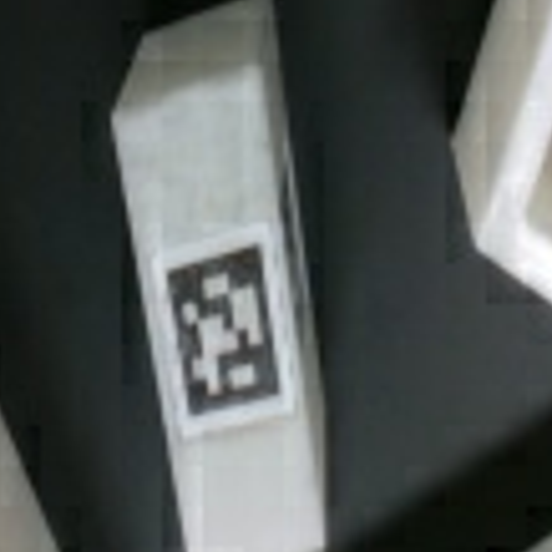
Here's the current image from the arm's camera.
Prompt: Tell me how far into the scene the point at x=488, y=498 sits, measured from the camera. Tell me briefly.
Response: The depth is 202 millimetres.

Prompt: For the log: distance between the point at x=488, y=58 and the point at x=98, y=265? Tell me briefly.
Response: They're about 94 millimetres apart.

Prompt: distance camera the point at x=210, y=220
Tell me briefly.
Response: Estimated at 157 millimetres.

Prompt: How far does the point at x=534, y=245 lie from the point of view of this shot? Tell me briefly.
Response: The camera is 152 millimetres from the point at x=534, y=245.

